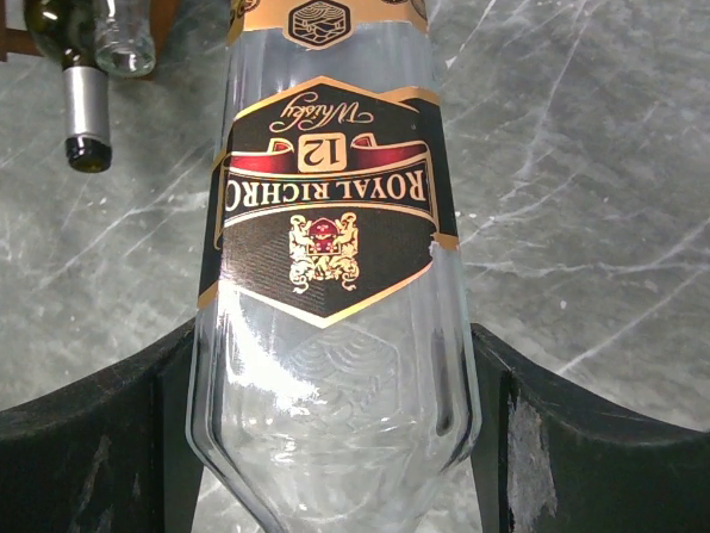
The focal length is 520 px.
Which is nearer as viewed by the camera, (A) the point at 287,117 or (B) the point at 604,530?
(B) the point at 604,530

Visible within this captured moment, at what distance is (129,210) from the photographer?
0.439m

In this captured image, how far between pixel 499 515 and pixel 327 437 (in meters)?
0.042

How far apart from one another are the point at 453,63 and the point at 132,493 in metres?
0.367

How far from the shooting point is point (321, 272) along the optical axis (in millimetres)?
118

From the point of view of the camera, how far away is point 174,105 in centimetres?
44.6

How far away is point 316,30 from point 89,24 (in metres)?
0.294

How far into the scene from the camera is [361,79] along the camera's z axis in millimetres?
141

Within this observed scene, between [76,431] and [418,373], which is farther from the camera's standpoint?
[418,373]

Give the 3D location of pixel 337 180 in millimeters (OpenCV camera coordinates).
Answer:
(-4, -21, 128)

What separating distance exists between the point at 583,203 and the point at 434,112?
0.240 m

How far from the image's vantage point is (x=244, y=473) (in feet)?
0.352

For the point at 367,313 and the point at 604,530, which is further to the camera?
the point at 367,313

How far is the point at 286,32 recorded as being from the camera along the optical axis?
14.9cm

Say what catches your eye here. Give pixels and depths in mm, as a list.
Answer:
- wine bottle (332, 259): 119 mm

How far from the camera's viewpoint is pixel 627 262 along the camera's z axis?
0.328 metres

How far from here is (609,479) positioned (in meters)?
0.061

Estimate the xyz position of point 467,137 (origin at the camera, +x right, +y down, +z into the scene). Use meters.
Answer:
(0.081, -0.093, 0.371)
